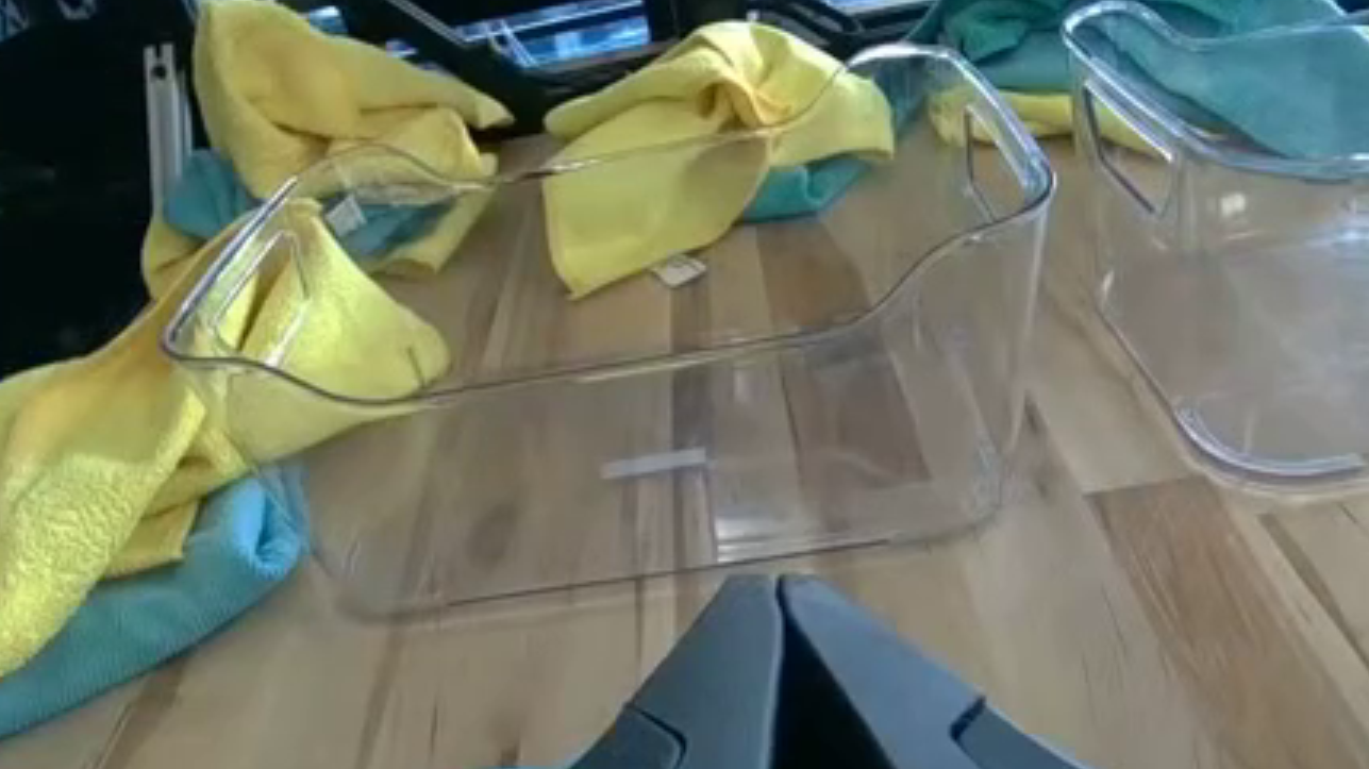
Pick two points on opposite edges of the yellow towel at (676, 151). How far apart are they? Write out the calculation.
True size ≈ 17.8 cm
Edge pixels: (548, 217), (840, 68)
Apparent size = sqrt((840 - 548)^2 + (217 - 68)^2) = 328 px
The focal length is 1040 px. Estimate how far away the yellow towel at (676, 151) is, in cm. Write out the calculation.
Depth = focal length * true size / apparent size = 1040 * 17.8 / 328 = 56.4 cm
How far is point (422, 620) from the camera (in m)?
0.34
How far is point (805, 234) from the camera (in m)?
0.52
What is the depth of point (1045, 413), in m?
0.37
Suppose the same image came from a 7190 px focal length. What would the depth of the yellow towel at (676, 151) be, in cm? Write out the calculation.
Depth = focal length * true size / apparent size = 7190 * 17.8 / 328 = 390.2 cm
